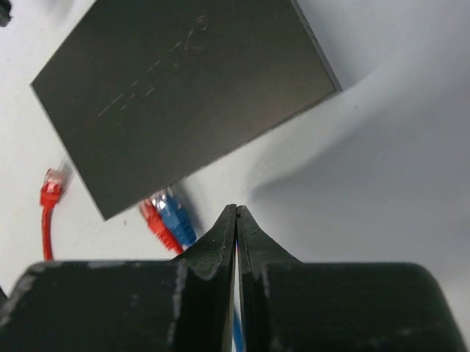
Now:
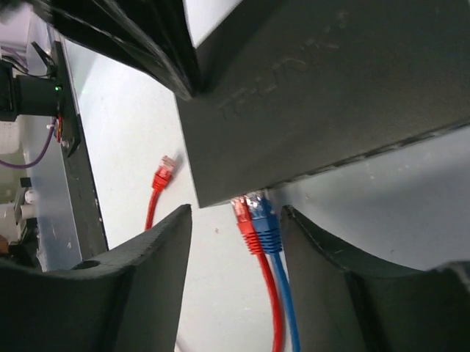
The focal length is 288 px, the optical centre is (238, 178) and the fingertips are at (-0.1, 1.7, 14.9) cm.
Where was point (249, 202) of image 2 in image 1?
[155, 203]
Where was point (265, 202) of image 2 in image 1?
[170, 198]
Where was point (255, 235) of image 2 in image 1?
[167, 231]
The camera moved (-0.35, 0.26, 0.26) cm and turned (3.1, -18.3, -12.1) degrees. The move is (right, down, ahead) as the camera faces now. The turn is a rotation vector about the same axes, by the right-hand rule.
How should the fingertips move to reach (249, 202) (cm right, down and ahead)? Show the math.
Match in image 1: (155, 203)
Lens distortion: small
With the camera's turn undone = (155, 203) rotated by (-3.1, 18.3, 12.1) degrees = (244, 210)
Shift in y = 210 - 202 = 8 px, too small to triangulate
Depth ≈ 16.8 cm
Right of the camera = (x - centre x) · depth / focal length = (249 - 238) · 16.8 / 288 = 0.6 cm
Down from the camera = (y - centre y) · depth / focal length = (202 - 178) · 16.8 / 288 = 1.4 cm
From the fingertips = (right, down, depth) - fingertips = (0.6, 1.4, 16.8) - (-0.1, 1.7, 14.9) = (0.7, -0.3, 1.9) cm
Would closing now pinch that exact spot? maybe
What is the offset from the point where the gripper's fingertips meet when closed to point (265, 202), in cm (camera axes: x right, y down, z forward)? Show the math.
Match in image 1: (170, 198)
Lens distortion: small
With the camera's turn undone = (170, 198) rotated by (-3.1, 18.3, 12.1) degrees = (258, 208)
Shift in x = 258 - 265 = -7 px, too small to triangulate
Depth ≈ 16.3 cm
Right of the camera = (x - centre x) · depth / focal length = (265 - 238) · 16.3 / 288 = 1.5 cm
Down from the camera = (y - centre y) · depth / focal length = (202 - 178) · 16.3 / 288 = 1.4 cm
From the fingertips = (right, down, depth) - fingertips = (1.5, 1.4, 16.3) - (-0.1, 1.7, 14.9) = (1.6, -0.3, 1.4) cm
Would closing now pinch that exact spot? maybe
